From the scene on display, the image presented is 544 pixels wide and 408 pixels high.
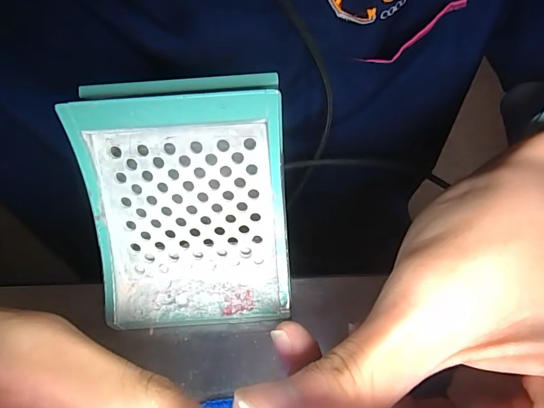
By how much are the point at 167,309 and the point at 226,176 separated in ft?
0.192

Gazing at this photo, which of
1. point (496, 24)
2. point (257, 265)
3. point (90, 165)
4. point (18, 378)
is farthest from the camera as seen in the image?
point (496, 24)

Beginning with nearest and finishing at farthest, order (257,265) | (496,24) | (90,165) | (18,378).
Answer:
(18,378) < (90,165) < (257,265) < (496,24)

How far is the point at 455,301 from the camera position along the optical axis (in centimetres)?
10.0

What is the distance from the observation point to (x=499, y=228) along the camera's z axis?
0.353ft

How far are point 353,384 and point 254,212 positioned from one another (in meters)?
0.077

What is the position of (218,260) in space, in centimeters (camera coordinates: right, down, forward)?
(-2.2, 2.4, 16.2)

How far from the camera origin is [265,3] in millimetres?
216

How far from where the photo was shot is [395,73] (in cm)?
28.7

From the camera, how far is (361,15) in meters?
0.229

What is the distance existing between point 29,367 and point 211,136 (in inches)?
3.48

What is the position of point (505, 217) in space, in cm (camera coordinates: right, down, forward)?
(6.6, 0.4, 11.0)

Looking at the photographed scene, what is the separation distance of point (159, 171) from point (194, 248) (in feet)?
0.113

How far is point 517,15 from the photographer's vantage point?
0.250m

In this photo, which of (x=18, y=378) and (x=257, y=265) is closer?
(x=18, y=378)

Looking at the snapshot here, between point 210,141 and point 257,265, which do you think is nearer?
point 210,141

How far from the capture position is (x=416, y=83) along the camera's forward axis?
300 mm

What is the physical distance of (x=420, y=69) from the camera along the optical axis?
28.9 centimetres

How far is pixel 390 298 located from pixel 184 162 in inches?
3.41

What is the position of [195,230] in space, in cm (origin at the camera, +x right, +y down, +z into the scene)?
(-3.1, 1.0, 15.7)

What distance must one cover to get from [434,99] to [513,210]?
231 millimetres

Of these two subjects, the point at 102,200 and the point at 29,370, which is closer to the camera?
the point at 29,370

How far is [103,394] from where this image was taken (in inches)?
3.65
